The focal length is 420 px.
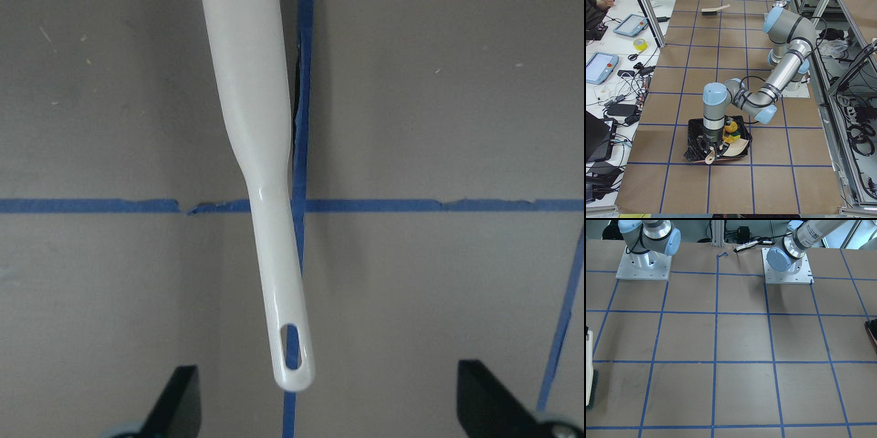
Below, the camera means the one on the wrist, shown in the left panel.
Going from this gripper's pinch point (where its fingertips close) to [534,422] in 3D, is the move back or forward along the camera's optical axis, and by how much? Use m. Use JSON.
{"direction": "back", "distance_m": 0.051}

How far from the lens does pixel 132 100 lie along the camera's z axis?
0.265m

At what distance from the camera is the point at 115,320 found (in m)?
0.309

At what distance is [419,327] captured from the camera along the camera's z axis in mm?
344

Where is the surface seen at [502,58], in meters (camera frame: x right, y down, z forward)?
(0.142, -0.109, 0.286)

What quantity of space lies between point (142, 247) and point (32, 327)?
101 mm

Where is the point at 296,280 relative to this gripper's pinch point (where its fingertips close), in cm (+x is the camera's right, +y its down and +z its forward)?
(-1.1, -2.4, 7.6)

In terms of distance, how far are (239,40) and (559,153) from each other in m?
0.248

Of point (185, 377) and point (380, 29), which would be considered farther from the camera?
point (380, 29)

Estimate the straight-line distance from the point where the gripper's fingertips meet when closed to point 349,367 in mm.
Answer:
200

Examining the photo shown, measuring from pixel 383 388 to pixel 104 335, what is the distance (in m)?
0.228

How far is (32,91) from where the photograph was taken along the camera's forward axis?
25.7cm

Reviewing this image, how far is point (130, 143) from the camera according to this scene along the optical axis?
27.3 cm

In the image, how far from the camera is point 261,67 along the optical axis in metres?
0.221

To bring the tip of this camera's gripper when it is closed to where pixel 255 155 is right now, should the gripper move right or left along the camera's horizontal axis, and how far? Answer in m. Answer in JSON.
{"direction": "left", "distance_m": 0.033}

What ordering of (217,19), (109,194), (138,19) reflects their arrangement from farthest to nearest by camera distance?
(109,194) → (138,19) → (217,19)

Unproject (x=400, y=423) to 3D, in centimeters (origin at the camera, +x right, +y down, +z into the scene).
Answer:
(9.5, 17.9, 37.2)

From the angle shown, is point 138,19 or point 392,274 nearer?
point 138,19

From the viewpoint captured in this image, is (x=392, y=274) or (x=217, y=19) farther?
(x=392, y=274)

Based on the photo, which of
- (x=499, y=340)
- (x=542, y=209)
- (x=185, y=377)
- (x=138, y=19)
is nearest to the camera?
(x=185, y=377)

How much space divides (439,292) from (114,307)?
0.247 metres

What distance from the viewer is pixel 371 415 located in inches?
14.37

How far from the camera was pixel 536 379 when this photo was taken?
0.375m

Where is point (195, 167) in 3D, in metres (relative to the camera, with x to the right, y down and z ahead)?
(-0.065, -0.035, 0.283)

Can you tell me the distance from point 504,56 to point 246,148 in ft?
0.623

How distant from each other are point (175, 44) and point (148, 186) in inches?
3.57

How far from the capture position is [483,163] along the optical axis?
30.8cm
